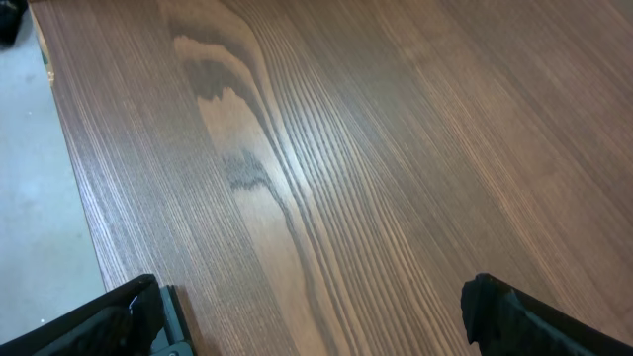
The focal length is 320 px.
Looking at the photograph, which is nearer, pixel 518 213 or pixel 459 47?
pixel 518 213

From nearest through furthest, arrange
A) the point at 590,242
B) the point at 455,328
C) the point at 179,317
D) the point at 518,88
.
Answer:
the point at 179,317, the point at 455,328, the point at 590,242, the point at 518,88

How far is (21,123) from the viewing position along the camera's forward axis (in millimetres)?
362

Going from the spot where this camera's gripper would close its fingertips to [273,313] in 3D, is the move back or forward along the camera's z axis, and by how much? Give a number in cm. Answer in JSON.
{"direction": "forward", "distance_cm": 21.8}

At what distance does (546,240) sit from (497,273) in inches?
2.96

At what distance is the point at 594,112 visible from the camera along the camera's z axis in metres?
0.43

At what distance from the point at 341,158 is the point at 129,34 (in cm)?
31.9

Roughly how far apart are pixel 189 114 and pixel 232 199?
11.9cm

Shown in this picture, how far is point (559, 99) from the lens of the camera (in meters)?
0.44

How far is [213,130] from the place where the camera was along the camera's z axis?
0.37 meters

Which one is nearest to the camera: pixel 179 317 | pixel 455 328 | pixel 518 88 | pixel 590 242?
pixel 179 317

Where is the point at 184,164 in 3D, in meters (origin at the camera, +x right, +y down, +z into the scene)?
(-0.149, -0.016, 0.358)

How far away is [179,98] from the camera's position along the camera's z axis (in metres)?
0.39

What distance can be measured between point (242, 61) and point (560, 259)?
0.44 meters

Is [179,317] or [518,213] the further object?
[518,213]

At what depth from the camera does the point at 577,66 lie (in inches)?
18.11

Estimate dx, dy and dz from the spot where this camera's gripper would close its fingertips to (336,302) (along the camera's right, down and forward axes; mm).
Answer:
(20, 90, 227)

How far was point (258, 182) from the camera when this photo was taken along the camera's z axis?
0.36 metres

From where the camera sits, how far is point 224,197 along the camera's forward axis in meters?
0.35

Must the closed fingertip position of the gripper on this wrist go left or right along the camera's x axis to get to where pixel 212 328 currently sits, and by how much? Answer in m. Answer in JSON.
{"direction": "left", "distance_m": 0.100}

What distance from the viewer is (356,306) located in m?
0.32

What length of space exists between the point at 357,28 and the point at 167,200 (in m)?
0.34

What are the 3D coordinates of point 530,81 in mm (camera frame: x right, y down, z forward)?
(296, -136, 442)

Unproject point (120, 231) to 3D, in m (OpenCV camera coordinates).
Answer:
(-0.204, 0.054, 0.328)

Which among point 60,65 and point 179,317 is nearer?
point 179,317

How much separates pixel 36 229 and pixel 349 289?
1.070 feet

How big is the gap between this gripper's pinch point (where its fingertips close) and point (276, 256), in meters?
0.24
